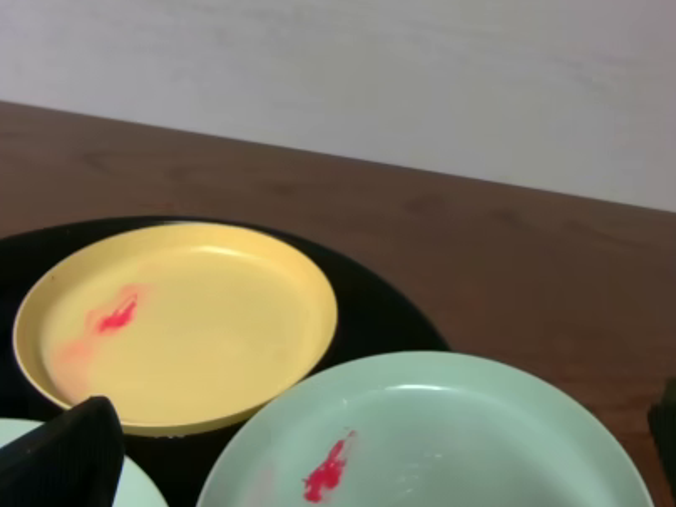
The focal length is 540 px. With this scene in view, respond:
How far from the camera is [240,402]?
0.301m

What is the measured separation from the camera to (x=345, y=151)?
23.88 inches

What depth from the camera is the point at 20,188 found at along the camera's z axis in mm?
484

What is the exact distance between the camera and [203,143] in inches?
23.84

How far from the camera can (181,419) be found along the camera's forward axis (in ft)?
0.950

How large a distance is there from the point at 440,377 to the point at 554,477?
7.4 cm

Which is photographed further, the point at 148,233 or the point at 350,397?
the point at 148,233

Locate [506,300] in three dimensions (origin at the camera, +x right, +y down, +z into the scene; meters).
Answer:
(0.131, 0.036, 0.416)

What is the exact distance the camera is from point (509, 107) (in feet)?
1.818

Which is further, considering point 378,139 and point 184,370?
point 378,139

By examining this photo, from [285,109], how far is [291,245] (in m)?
0.227

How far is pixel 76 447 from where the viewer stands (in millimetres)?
86

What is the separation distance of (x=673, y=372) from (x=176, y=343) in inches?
13.10

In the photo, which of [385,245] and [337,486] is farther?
[385,245]

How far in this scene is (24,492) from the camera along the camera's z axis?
7.5 centimetres

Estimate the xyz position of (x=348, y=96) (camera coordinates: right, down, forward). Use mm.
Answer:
(13, -168, 573)

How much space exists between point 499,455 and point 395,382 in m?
0.065

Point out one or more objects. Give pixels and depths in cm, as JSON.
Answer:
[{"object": "yellow plate", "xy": [178, 323], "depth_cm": 34.9}]
